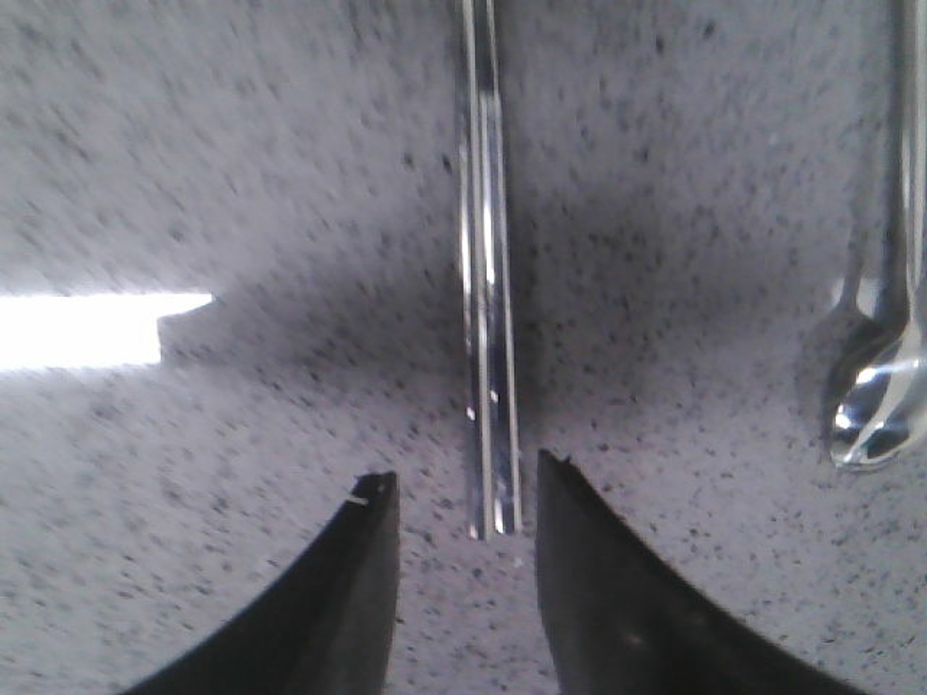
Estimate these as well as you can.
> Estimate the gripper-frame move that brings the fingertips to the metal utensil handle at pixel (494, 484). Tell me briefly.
You'd move 6 mm right, 35 mm down and 66 mm forward.
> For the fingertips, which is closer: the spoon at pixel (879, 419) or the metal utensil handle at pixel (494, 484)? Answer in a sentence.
The fingertips lie closer to one of the spoon at pixel (879, 419) and the metal utensil handle at pixel (494, 484): the metal utensil handle.
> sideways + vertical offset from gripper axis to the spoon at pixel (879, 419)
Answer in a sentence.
It's 113 mm right and 22 mm down in the gripper's frame.
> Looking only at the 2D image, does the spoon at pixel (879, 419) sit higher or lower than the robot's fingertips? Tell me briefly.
In the 2D image, the spoon at pixel (879, 419) appears higher than the robot's fingertips.
